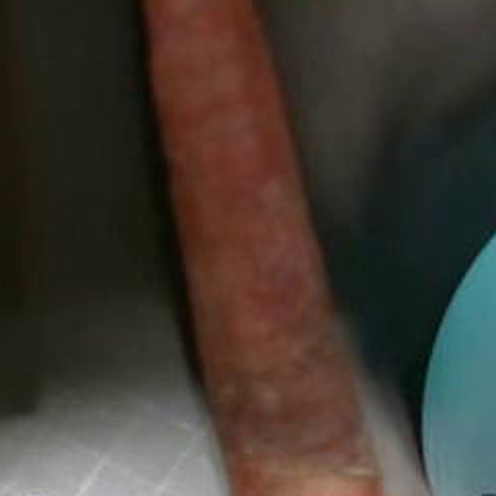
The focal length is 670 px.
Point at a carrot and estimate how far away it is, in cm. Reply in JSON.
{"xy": [273, 349], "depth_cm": 10.2}
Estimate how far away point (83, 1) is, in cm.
10.3
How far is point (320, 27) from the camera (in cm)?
11.5
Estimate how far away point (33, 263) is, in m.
0.11
